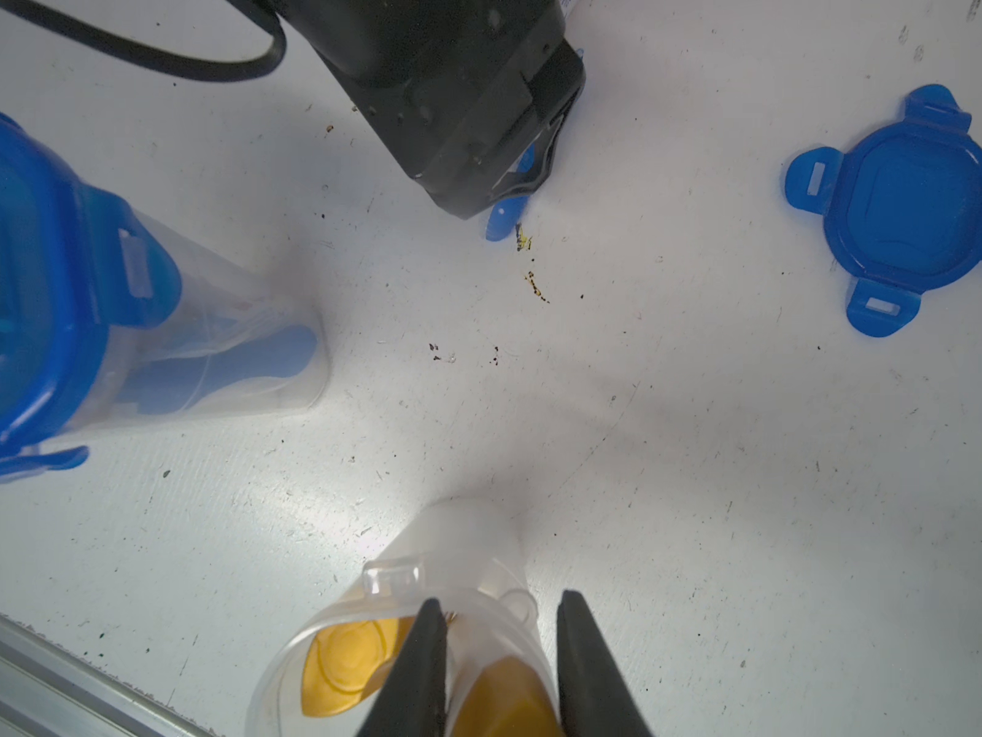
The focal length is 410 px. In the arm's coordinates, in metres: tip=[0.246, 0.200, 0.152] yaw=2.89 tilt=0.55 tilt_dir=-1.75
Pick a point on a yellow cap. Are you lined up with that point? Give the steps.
Yellow cap: pixel (496, 695)
Where the gripper would land: (483, 621)
Offset right in the picture ≈ 0.004 m
Offset up in the picture ≈ -0.002 m
Picture right, in the arm's axes = (cos(yaw), sin(yaw)) = (cos(2.89), sin(2.89)) = (-0.969, 0.249)
Picture up, in the arm's axes = (-sin(yaw), cos(yaw)) = (-0.249, -0.969)
Move = offset right * picture right + offset up * picture up = 0.004 * (-0.969, 0.249) + (-0.002) * (-0.249, -0.969) = (-0.003, 0.003) m
Target = tip + move = (0.246, 0.200) + (-0.003, 0.003) = (0.243, 0.203) m
Length of the move = sqrt((-0.003)^2 + 0.003^2) = 0.004 m
Lined up (within 0.02 m)? 0.004 < 0.02, so yes
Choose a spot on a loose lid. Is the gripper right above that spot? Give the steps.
Loose lid: pixel (912, 204)
Where the gripper would land: (483, 621)
Offset right in the picture ≈ 0.224 m
Offset up in the picture ≈ 0.155 m
Picture right, in the arm's axes = (cos(yaw), sin(yaw)) = (cos(2.89), sin(2.89)) = (-0.969, 0.249)
Picture up, in the arm's axes = (-sin(yaw), cos(yaw)) = (-0.249, -0.969)
Move = offset right * picture right + offset up * picture up = 0.224 * (-0.969, 0.249) + 0.155 * (-0.249, -0.969) = (-0.256, -0.094) m
Target = tip + move = (0.246, 0.200) + (-0.256, -0.094) = (-0.010, 0.106) m
Length of the move = sqrt((-0.256)^2 + (-0.094)^2) = 0.273 m
Lined up (within 0.02 m)? 0.273 >= 0.02, so no
